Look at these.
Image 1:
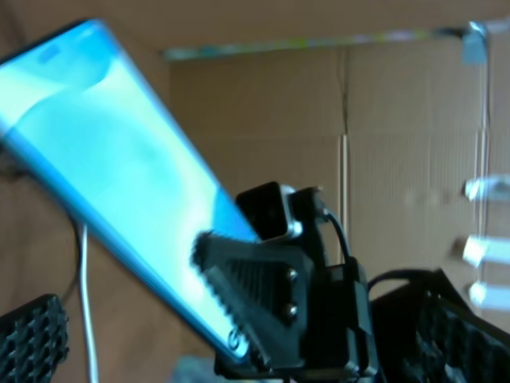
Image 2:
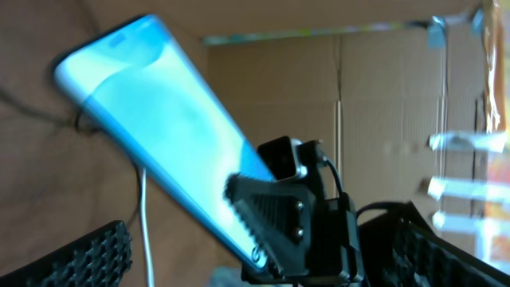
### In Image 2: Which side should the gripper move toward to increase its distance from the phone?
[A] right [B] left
A

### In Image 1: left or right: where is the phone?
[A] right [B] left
B

